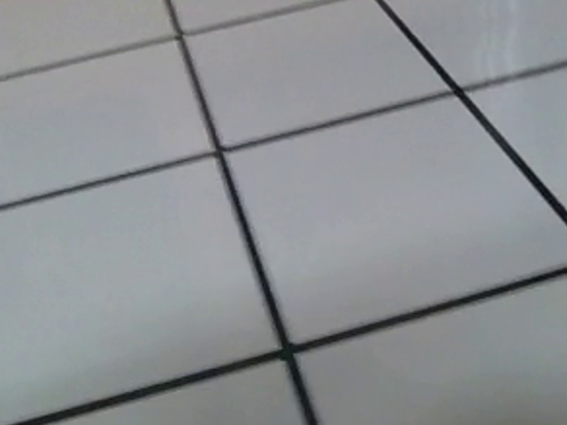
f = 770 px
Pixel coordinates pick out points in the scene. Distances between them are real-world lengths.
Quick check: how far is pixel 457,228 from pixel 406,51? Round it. approximately 11 centimetres
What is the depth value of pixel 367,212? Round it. approximately 27 centimetres
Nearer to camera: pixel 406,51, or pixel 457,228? pixel 457,228
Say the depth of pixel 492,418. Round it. approximately 21 centimetres
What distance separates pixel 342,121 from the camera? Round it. approximately 31 centimetres
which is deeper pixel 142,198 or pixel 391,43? pixel 391,43
